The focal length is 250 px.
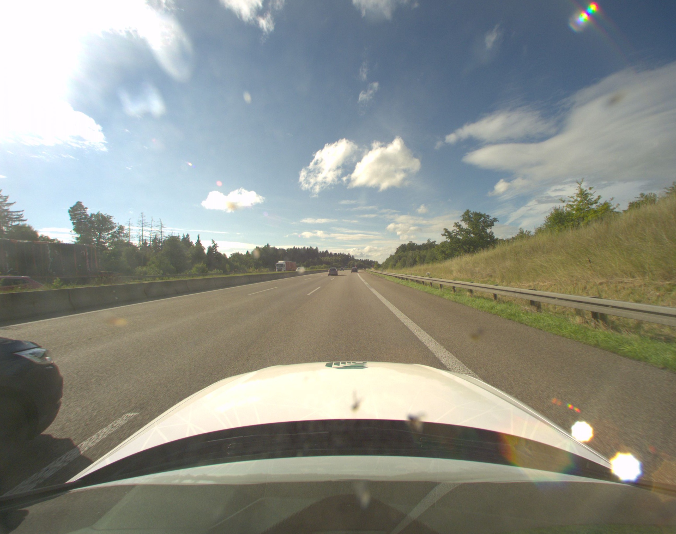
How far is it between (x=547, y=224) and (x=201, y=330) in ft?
61.3

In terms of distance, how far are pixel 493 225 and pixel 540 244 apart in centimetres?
5048

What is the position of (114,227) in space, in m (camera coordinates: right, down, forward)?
(-65.22, -10.65, 72.28)

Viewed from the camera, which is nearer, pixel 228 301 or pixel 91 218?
pixel 228 301

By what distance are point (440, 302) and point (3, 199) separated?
106041 mm

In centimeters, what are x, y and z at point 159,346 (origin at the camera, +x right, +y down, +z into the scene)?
(-363, 157, 500)

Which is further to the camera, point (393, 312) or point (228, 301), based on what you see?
point (228, 301)

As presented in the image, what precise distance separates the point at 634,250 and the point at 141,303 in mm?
18419

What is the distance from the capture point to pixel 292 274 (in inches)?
1858

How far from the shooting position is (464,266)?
20.1 metres

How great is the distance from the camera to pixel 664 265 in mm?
6958

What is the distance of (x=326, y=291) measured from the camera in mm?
15745

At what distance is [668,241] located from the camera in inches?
299

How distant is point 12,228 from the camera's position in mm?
64626

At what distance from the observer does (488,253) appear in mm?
19371

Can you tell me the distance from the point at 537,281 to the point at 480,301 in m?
3.91

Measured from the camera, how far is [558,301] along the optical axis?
21.0 feet

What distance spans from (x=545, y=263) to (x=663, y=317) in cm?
773

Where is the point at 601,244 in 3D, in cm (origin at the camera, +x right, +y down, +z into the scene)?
(901, -72, 881)

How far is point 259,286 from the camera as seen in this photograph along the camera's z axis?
21.1m

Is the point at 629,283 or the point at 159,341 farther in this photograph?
the point at 629,283

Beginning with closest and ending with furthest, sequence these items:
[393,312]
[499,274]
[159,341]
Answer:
[159,341] < [393,312] < [499,274]

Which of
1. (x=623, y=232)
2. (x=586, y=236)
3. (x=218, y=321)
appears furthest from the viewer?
(x=586, y=236)
